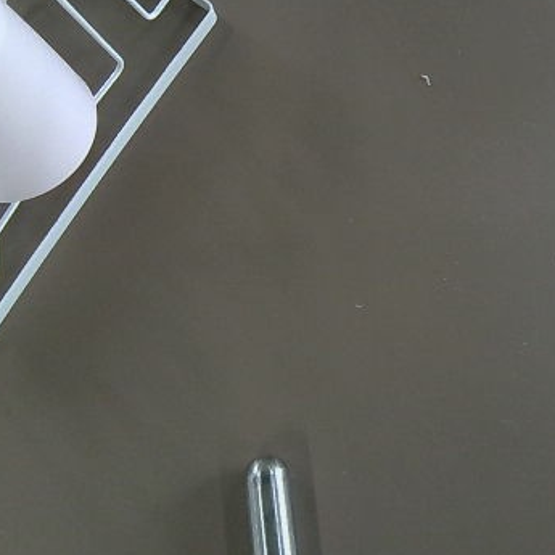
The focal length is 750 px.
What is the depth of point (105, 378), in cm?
40.5
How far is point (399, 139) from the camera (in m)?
0.433
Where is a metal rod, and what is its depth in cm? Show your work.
Position in the image: (269, 507)
Edges: (250, 525), (291, 521)
Span in the image = √((291 - 250)² + (525 - 521)²) = 41 px
Actual span ≈ 2.2 cm
Distance from the camera = focal length · actual span / span in the image = 750 · 2.2 / 41 = 40.2 cm
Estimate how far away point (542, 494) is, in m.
0.406
